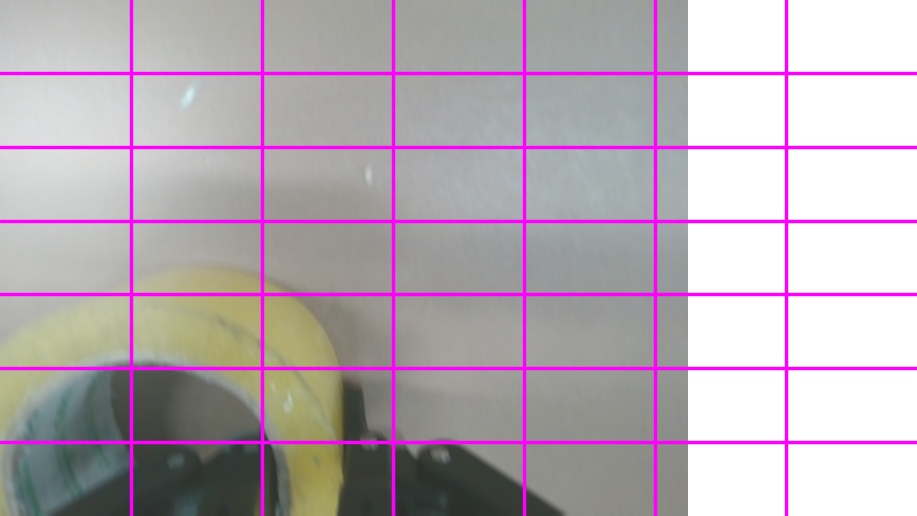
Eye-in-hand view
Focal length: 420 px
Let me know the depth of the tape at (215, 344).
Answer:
Approx. 103 mm
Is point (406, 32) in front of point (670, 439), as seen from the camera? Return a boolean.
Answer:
True
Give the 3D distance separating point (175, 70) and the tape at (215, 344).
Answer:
Approx. 92 mm
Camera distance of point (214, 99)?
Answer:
Approx. 136 mm
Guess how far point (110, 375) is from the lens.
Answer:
Approx. 151 mm
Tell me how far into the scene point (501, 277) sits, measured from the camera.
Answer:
Approx. 146 mm
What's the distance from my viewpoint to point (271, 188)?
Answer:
Approx. 141 mm
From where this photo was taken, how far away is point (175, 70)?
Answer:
Approx. 135 mm
